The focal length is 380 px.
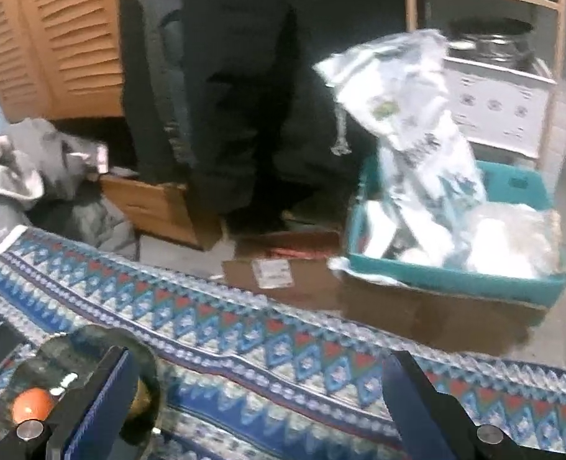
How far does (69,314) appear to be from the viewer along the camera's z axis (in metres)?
0.501

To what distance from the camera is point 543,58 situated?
0.604 meters

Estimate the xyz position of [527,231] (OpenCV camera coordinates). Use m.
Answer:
(0.361, -0.004, 0.483)

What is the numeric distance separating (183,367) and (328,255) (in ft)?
1.614

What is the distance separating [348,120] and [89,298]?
1.517ft

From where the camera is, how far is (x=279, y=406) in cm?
36.2

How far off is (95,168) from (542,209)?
43.78 inches

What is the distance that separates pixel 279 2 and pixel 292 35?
57mm

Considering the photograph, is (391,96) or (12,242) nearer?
(391,96)

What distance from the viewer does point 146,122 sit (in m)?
0.697

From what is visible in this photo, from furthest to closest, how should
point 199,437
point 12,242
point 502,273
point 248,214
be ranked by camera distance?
point 248,214, point 12,242, point 502,273, point 199,437

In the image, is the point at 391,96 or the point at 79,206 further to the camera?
the point at 79,206

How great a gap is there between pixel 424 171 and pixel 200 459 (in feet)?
1.554

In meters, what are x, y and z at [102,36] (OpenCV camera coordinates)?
(-0.380, -0.429, 0.691)

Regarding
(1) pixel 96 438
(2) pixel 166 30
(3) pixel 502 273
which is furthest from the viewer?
(2) pixel 166 30

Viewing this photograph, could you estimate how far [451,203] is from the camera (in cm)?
54.8

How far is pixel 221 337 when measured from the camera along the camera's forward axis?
0.438 m

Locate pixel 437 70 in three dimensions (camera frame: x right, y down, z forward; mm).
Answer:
(251, -259, 547)

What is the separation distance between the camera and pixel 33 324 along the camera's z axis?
493mm

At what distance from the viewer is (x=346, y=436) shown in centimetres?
34.0

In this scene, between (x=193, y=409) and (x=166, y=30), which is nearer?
(x=193, y=409)

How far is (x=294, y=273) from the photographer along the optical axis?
81.8 centimetres

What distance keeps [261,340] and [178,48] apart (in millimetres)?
463
